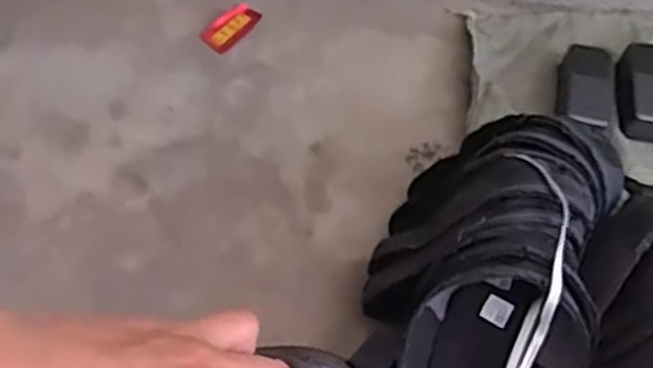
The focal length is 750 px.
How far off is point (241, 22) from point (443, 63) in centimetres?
29.8

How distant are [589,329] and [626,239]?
0.422 ft

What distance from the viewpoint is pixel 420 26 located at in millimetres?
1129

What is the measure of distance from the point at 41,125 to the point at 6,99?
0.059 meters

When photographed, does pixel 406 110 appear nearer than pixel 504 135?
No

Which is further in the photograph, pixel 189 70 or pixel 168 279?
pixel 189 70

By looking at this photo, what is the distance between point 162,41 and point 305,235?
14.53 inches

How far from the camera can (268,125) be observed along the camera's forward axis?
1009mm

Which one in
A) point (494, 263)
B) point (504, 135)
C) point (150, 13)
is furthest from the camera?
point (150, 13)

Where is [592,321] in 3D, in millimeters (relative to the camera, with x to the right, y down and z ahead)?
(257, 134, 775)

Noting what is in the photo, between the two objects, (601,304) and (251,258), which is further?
(251,258)

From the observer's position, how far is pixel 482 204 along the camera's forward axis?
31.56 inches

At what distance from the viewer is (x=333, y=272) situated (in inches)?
36.41

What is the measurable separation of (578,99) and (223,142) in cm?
47.5

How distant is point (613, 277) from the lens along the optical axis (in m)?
0.821

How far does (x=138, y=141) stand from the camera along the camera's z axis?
0.994m

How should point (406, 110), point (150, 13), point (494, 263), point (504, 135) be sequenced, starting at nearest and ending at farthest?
point (494, 263), point (504, 135), point (406, 110), point (150, 13)

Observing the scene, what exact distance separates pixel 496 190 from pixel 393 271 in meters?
0.138

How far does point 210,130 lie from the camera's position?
1.007 meters

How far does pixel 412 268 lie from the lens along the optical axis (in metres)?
0.814

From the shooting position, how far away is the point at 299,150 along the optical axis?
99.7 centimetres

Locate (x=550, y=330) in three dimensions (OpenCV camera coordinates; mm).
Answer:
(221, 146, 787)

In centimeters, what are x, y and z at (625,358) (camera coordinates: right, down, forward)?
(29.2, 17.1, 78.4)
